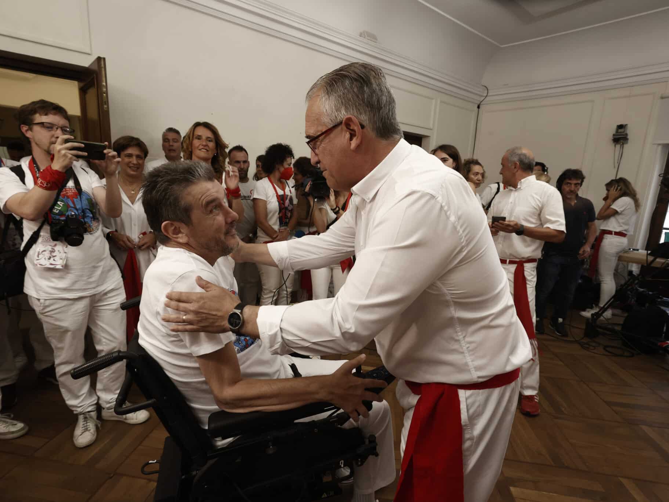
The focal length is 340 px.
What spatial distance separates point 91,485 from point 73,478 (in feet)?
0.39

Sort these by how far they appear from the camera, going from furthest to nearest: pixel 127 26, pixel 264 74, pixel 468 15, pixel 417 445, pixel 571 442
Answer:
pixel 468 15
pixel 264 74
pixel 127 26
pixel 571 442
pixel 417 445

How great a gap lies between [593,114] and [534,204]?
4.27 meters

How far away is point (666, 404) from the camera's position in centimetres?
248

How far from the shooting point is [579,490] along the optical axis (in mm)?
1721

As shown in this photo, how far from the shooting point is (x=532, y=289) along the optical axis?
2491 millimetres

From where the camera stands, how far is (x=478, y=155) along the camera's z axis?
22.2 feet

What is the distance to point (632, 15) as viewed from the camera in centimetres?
480

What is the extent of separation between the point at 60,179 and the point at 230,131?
7.76 feet

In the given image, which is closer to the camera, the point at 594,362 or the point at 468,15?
the point at 594,362

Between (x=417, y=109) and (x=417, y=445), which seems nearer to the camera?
(x=417, y=445)

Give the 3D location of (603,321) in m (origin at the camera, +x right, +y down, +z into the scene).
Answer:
(3.10, 0.82, 3.99)

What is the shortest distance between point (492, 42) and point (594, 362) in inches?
206

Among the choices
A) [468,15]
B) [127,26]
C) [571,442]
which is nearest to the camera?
[571,442]

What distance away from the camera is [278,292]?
337cm

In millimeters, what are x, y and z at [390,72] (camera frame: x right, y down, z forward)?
(816, -2607, 5003)

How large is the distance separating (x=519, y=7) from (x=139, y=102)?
497cm

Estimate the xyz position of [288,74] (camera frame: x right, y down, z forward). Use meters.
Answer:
(-0.54, -2.07, 3.99)

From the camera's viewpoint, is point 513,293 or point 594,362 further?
point 594,362

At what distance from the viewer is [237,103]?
3.69m

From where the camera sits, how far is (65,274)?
5.56ft

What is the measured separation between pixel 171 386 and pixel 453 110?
645 cm

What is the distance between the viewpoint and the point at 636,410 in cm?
239
